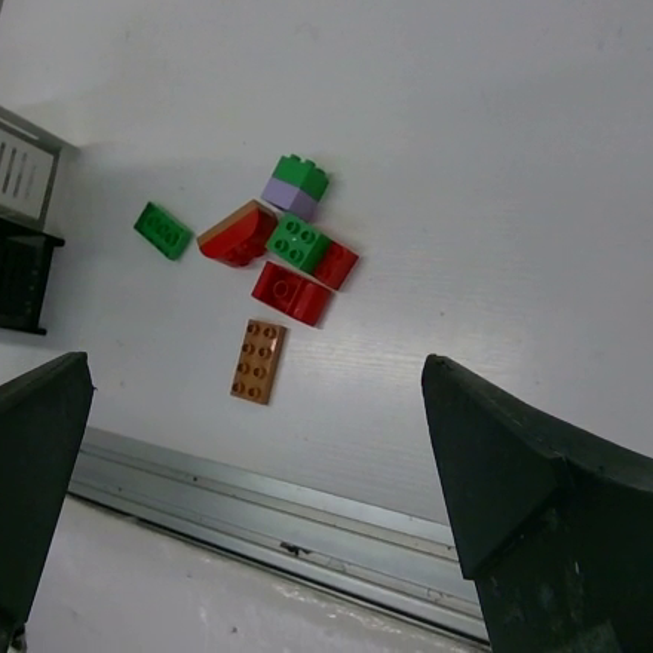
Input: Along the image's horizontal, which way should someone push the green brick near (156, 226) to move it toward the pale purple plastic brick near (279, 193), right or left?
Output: right
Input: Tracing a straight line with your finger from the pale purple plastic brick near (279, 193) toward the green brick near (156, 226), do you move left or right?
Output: left
